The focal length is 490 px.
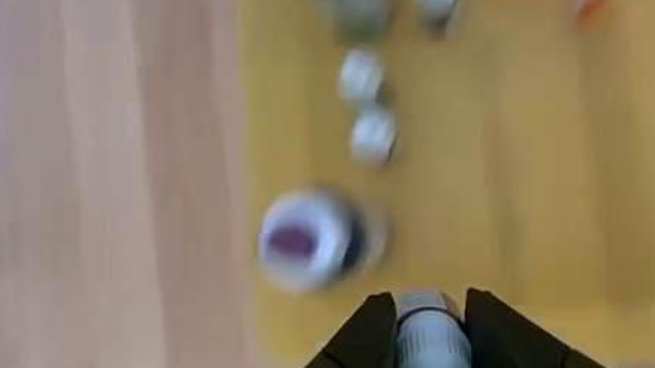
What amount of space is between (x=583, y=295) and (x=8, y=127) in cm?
34.3

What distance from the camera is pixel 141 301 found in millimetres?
284

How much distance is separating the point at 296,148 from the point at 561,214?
0.139 m

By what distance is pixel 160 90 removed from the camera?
0.954ft

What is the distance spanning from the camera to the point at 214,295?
27.2 centimetres

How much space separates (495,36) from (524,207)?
0.283 feet

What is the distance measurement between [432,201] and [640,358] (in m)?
0.123

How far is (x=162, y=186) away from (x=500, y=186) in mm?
186

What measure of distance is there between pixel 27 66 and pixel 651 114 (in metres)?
0.350

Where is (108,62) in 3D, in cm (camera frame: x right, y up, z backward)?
(-12.6, 7.0, -30.2)

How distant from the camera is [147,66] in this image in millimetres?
295

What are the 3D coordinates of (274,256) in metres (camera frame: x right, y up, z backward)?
(-0.017, -0.024, -0.157)

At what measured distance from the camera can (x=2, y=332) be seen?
307 millimetres

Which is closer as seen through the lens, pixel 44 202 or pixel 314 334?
pixel 314 334

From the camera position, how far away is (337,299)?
0.252 meters

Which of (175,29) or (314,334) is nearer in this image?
(314,334)

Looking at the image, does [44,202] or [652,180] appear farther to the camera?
[44,202]

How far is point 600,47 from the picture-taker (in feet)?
0.739

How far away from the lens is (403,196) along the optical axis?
0.246m

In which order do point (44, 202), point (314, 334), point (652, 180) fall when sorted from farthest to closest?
point (44, 202) → point (314, 334) → point (652, 180)

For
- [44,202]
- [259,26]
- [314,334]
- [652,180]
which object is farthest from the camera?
[44,202]

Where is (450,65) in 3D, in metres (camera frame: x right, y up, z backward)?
(0.063, 0.060, -0.245)

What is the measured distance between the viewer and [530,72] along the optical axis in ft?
0.766
